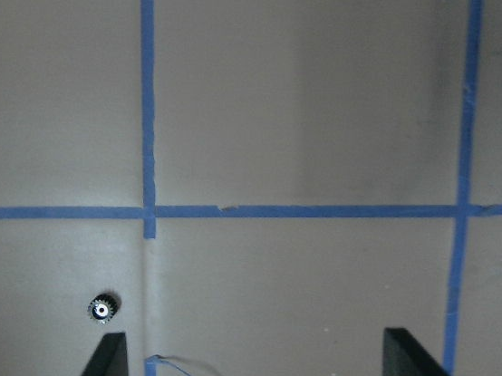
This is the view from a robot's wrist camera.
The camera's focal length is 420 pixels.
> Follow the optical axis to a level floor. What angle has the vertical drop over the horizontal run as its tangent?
approximately 83 degrees
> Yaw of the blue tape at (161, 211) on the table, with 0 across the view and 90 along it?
approximately 0 degrees
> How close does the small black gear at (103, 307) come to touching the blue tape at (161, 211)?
approximately 7.8 centimetres
